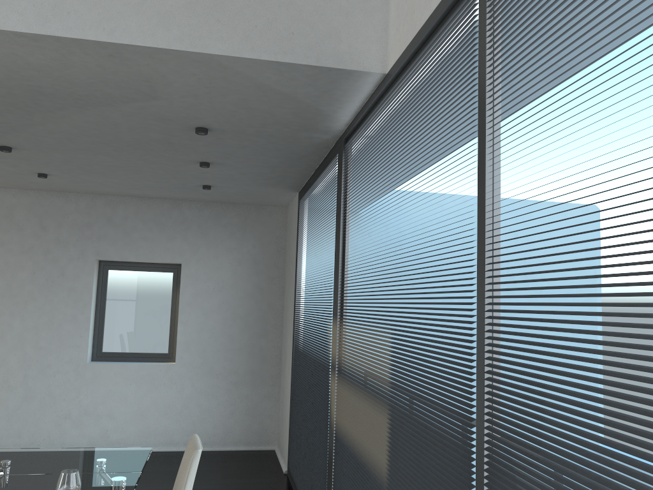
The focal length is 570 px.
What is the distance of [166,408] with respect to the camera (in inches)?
238

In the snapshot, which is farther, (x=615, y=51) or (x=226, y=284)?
(x=226, y=284)

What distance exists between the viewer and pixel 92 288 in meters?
6.03

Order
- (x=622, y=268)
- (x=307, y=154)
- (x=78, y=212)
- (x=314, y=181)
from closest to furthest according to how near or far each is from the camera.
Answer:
(x=622, y=268) < (x=307, y=154) < (x=314, y=181) < (x=78, y=212)

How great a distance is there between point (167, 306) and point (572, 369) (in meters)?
5.70

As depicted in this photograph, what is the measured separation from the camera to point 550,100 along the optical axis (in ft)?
4.33

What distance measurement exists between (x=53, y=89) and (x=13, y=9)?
0.69 meters

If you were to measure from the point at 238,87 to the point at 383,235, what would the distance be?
1086mm

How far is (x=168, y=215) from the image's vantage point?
6251 mm

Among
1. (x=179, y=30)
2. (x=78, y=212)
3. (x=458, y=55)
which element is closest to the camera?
(x=458, y=55)

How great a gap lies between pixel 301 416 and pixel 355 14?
125 inches

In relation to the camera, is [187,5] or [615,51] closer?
[615,51]

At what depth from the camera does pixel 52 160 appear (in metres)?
4.67

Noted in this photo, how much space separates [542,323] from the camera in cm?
130

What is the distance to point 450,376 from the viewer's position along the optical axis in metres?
1.77

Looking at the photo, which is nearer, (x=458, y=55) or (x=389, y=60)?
(x=458, y=55)

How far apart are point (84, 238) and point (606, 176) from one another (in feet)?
19.2

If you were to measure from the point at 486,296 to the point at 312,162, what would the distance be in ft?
9.87

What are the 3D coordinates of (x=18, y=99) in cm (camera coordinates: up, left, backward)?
(83, 177, -325)

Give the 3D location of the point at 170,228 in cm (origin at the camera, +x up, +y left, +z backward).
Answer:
(19, 172, -624)

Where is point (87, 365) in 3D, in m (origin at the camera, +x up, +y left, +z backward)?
(-1.26, 2.52, -5.94)

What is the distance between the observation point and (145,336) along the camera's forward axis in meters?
6.28

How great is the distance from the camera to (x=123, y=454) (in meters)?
3.11
